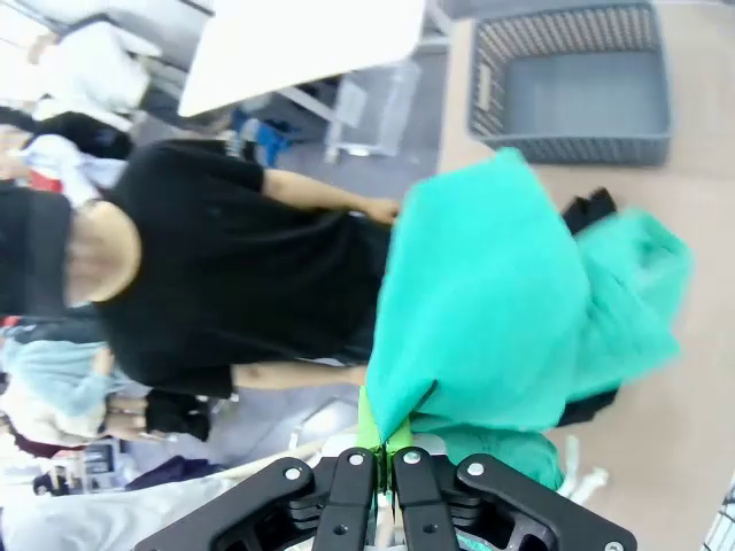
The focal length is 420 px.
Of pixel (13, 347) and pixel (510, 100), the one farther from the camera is pixel (13, 347).
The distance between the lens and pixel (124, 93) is 2255 millimeters.
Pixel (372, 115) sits 2035 millimeters from the camera.
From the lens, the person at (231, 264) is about 641 millimeters away.
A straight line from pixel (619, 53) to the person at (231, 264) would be 734 millimeters long.
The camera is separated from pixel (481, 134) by 587 millimeters.
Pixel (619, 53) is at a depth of 526 millimeters.
